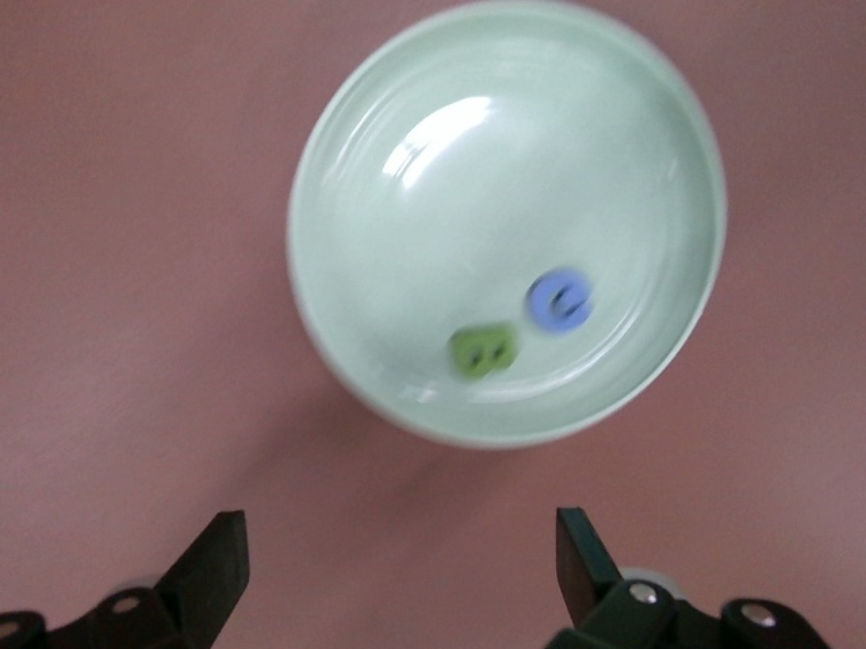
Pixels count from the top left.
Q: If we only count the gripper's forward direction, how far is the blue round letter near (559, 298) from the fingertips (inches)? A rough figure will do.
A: 4 inches more.
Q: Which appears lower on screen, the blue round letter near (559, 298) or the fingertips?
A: In the photo, the fingertips appear lower than the blue round letter near (559, 298).
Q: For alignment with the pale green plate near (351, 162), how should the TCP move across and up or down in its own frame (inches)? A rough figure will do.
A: In the gripper's frame, pointing the fingers straight at the pale green plate near (351, 162) calls for a shift of 1 inch left and 5 inches up.
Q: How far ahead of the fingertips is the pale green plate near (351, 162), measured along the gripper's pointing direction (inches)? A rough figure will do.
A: Still 4 inches.
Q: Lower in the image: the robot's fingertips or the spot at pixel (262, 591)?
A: In the image, the spot at pixel (262, 591) appears lower than the robot's fingertips.
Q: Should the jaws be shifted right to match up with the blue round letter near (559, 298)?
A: yes
